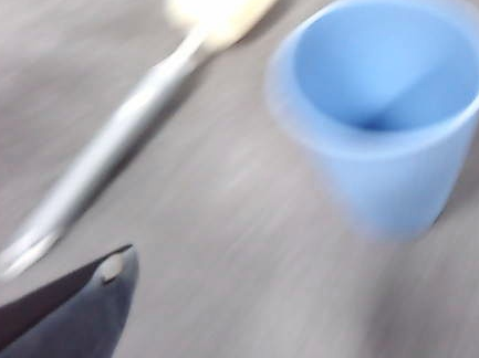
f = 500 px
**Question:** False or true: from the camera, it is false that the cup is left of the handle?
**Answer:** true

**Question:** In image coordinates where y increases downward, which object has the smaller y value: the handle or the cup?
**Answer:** the cup

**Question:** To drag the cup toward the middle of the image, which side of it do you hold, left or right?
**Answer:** left

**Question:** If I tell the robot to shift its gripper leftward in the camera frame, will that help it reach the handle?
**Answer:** yes

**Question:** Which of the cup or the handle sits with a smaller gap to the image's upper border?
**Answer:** the cup

